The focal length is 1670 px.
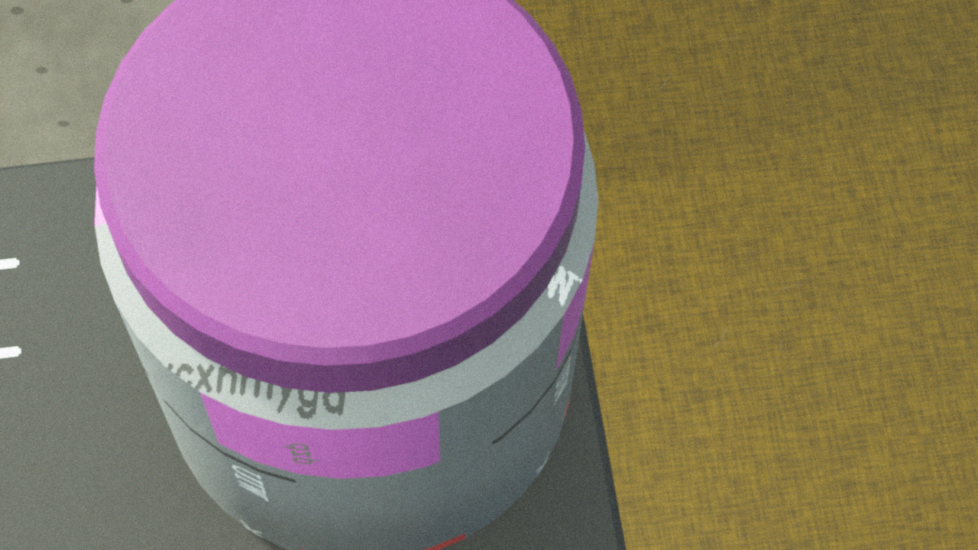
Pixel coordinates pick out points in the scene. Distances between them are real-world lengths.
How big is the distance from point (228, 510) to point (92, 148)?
69.5 cm

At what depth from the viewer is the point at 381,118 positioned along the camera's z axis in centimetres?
26.6

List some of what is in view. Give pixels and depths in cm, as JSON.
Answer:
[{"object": "jar", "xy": [351, 257], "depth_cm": 25.5}]

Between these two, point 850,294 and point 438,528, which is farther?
point 850,294

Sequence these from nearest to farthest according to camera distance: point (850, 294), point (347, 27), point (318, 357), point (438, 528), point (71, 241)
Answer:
1. point (318, 357)
2. point (347, 27)
3. point (438, 528)
4. point (71, 241)
5. point (850, 294)

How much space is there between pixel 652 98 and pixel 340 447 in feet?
2.989

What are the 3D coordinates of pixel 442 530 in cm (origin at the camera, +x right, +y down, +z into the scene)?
(-0.9, 4.9, 32.3)

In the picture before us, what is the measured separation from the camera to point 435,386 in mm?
265

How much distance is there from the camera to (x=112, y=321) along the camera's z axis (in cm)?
36.0

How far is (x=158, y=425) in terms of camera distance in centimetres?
35.0

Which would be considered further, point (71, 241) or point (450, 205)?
point (71, 241)

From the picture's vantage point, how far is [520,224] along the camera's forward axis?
0.848 ft

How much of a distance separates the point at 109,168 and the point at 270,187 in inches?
1.00

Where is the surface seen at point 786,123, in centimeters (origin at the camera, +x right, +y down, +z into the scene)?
(20.5, -10.4, 115.3)

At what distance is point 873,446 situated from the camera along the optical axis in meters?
1.050

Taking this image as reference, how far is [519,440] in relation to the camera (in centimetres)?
30.5

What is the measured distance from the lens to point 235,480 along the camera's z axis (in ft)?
1.000

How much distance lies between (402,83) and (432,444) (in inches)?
2.35
